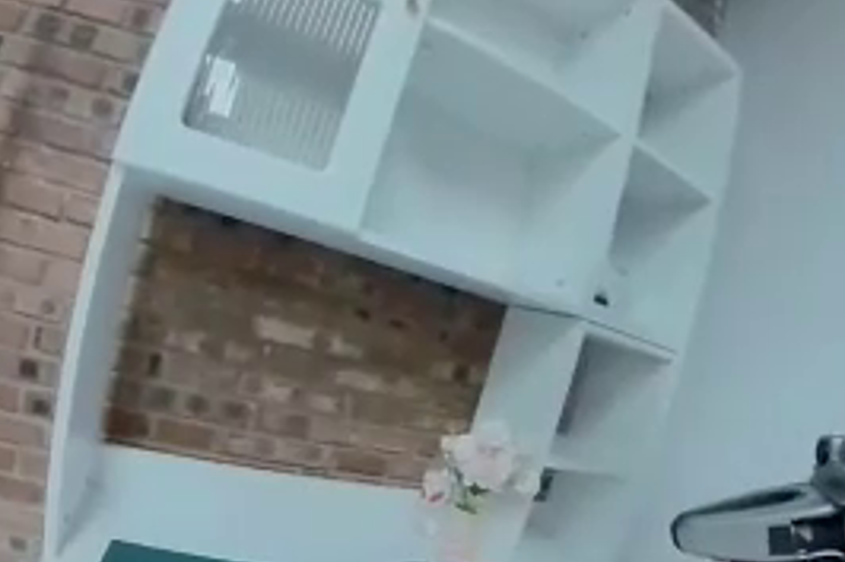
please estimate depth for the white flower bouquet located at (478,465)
0.724m

